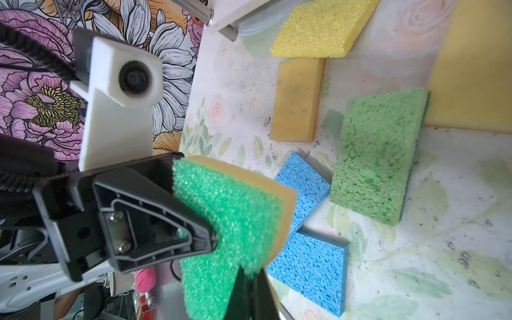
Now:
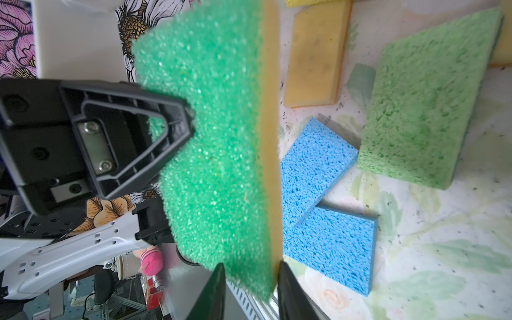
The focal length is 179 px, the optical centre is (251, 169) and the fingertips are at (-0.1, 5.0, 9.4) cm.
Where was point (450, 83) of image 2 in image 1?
[393, 140]
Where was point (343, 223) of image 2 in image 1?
[319, 249]
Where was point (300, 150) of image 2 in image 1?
[283, 180]
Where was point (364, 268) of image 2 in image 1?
[336, 290]
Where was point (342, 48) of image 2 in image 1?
[317, 96]
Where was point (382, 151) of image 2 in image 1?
[348, 188]
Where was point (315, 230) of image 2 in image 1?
[296, 254]
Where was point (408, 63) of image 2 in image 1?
[365, 118]
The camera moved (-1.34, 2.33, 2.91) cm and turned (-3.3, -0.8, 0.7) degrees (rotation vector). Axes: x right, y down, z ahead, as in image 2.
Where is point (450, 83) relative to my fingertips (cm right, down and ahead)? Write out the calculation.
In image 1: (393, 140)
Lens distortion: small
With the camera's turn undone = (393, 140) rotated by (3.3, 0.8, -0.7) degrees = (398, 127)
Parallax in x = 398 - 450 = -52 px
Pixels from centre = 398 - 251 = 147 px
Depth = (focal length * move right - pixels from centre * move ahead) / parallax = (179 * (-1.34) - 147 * 2.91) / (-52) = (-239.86 - 427.77) / (-52) = -667.63 / (-52) = 12.8 cm
Right of the camera ~ 14.2 cm
Down from the camera ~ -5.8 cm
Offset = (right, down, depth) - fingertips = (14.2, -5.8, 12.8) - (-0.1, 5.0, 9.4) = (14.3, -10.8, 3.4) cm
If I closed now, would that point be between the fingertips? no
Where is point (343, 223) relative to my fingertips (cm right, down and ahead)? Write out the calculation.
In image 1: (319, 249)
Lens distortion: small
With the camera's turn undone = (319, 249) rotated by (3.3, 0.8, -0.7) degrees = (321, 236)
Parallax in x = 321 - 343 = -22 px
Pixels from centre = 321 - 251 = 70 px
Depth = (focal length * move right - pixels from centre * move ahead) / parallax = (179 * (-1.34) - 70 * 2.91) / (-22) = (-239.86 - 203.7) / (-22) = -443.56 / (-22) = 20.2 cm
Right of the camera ~ 10.4 cm
Down from the camera ~ 5.7 cm
Offset = (right, down, depth) - fingertips = (10.4, 5.7, 20.2) - (-0.1, 5.0, 9.4) = (10.5, 0.7, 10.8) cm
If I closed now, would that point be between the fingertips? no
